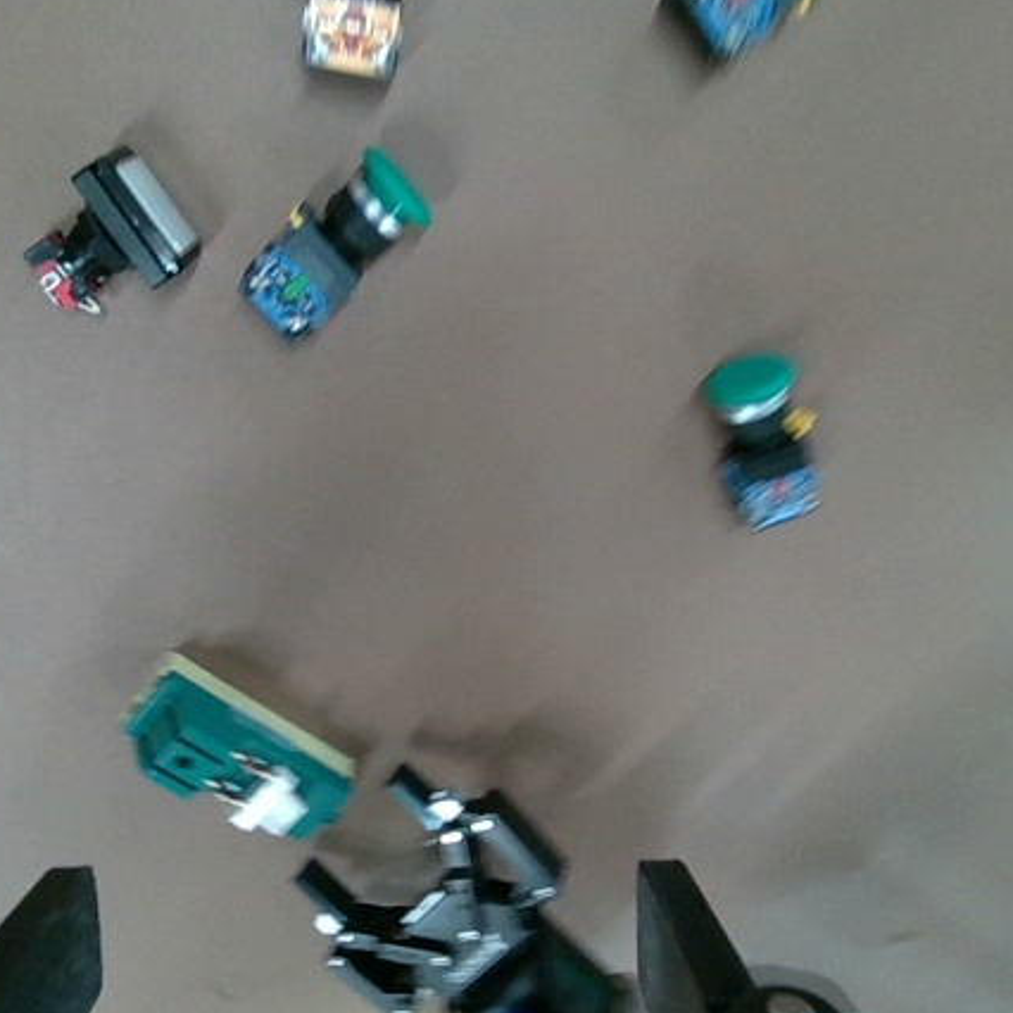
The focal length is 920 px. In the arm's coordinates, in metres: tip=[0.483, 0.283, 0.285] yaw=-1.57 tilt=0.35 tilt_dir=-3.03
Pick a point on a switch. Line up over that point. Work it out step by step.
Switch: pixel (241, 747)
Spot straight below the gripper: (370, 390)
Error right in the picture ~ -0.072 m
Error up in the picture ~ -0.173 m
Picture right, in the arm's axes = (cos(yaw), sin(yaw)) = (cos(-1.57), sin(-1.57)) = (0.001, -1.000)
Picture up, in the arm's axes = (-sin(yaw), cos(yaw)) = (1.000, 0.001)
Move = error right * picture right + error up * picture up = -0.072 * (0.001, -1.000) + (-0.173) * (1.000, 0.001) = (-0.173, 0.072) m
Goal = tip + move = (0.483, 0.283) + (-0.173, 0.072) = (0.310, 0.355) m
Length of the move = sqrt((-0.173)**2 + 0.072**2) = 0.187 m
Lined up before the move (within 0.02 m)? 0.187 >= 0.02, so no
